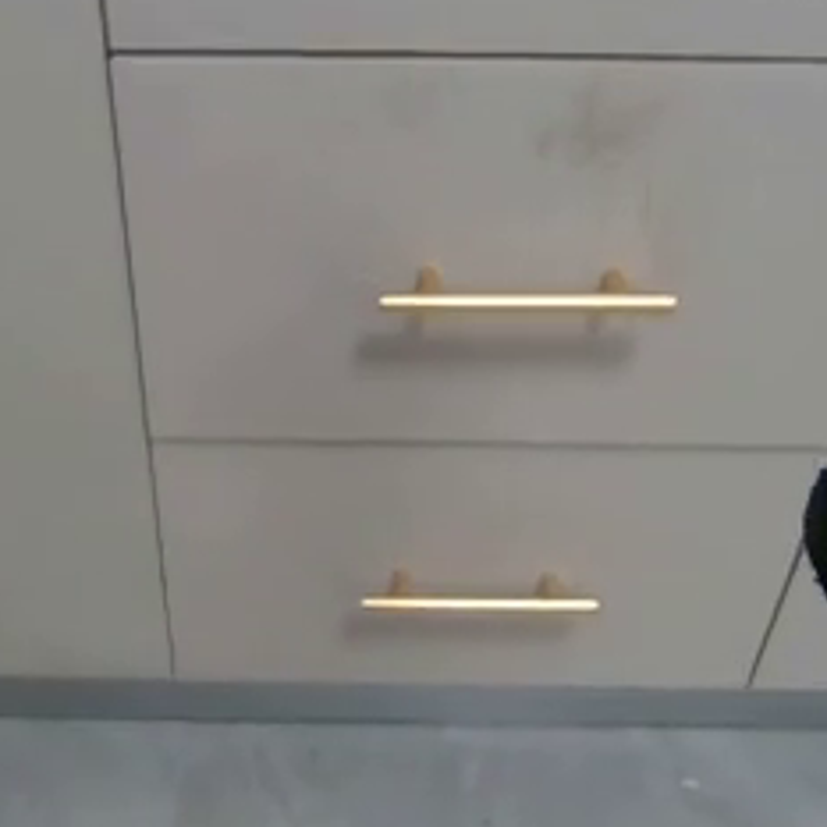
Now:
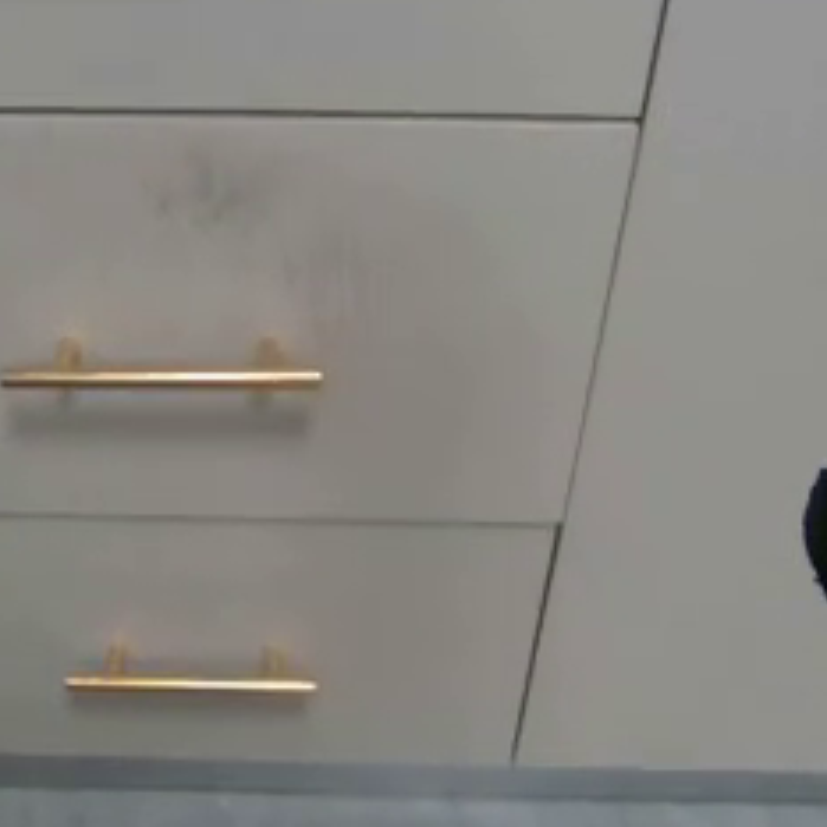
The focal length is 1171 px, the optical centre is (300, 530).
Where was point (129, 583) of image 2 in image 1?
[428, 508]
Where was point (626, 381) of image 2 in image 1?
out of view
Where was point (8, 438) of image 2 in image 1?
[355, 362]
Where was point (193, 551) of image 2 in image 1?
[496, 476]
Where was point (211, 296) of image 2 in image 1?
[570, 229]
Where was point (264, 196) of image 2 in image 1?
[640, 135]
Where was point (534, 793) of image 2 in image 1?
[739, 724]
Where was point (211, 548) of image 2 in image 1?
[514, 472]
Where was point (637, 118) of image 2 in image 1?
out of view
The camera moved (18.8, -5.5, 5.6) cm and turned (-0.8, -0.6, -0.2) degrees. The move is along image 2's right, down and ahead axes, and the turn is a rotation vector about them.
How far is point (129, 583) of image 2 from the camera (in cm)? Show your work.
In image 1: (428, 508)
Lens distortion: small
Without the rotation = (428, 508) rotated by (0.8, 0.6, 0.2) degrees = (441, 492)
Parallax in x = 441 − 129 = 312 px
Pixels from centre = 441 − 300 = 141 px
Depth = (focal length × move right − pixels from centre × move ahead) ÷ parallax = (1171 × 18.8 − 141 × 5.6) ÷ 312 = (22014.8 − 789.6) ÷ 312 = 21225.2 ÷ 312 = 68.0 cm
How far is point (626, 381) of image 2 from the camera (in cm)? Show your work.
In image 1: out of view, so can't triangulate
Estimated depth ≈ 56.5 cm
